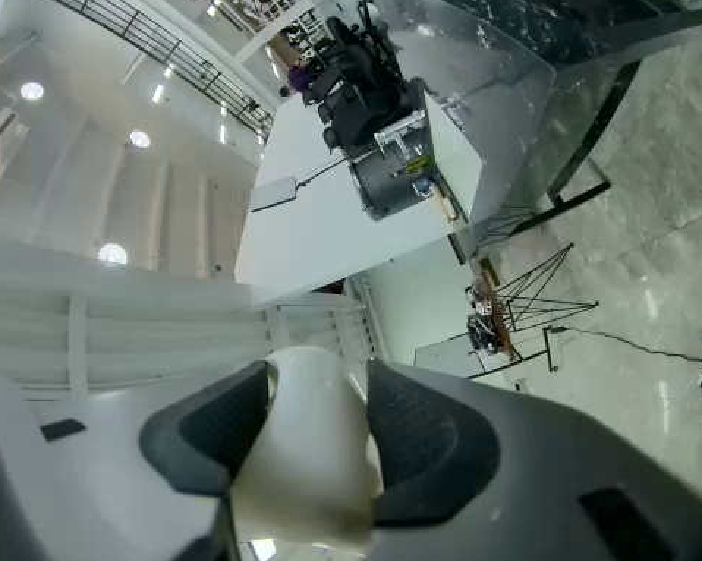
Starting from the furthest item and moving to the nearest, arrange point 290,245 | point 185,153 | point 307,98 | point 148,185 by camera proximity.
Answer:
point 185,153, point 148,185, point 290,245, point 307,98

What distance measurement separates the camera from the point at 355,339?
15.635 feet

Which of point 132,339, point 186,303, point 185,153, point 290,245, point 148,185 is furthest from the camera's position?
point 185,153

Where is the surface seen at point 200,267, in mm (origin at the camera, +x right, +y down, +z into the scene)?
(-4195, -294, 5310)

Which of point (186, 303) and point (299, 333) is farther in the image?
point (299, 333)

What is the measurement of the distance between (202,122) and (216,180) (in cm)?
211.9

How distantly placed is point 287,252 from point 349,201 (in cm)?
103.6

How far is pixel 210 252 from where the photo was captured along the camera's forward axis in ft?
18.754

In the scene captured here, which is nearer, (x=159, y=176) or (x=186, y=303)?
(x=186, y=303)

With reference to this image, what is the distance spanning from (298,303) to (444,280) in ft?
12.151

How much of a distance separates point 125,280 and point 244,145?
802.6 centimetres

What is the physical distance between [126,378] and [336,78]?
3221 millimetres

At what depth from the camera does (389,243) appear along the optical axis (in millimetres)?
1633

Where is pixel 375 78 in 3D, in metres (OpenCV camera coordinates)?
(0.274, -1.658, 1.424)

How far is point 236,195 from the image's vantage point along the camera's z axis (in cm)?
681.2

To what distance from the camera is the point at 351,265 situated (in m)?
1.737

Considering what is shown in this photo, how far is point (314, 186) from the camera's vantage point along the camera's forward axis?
2.785 m

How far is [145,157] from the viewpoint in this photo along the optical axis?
4.117 meters

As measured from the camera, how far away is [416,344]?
5.234 m

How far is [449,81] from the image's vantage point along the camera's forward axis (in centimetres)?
37.9

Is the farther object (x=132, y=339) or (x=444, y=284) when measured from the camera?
(x=444, y=284)

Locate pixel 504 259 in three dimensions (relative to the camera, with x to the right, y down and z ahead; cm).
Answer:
(236.6, -26.2, 314.2)

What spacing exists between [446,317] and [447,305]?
0.881ft
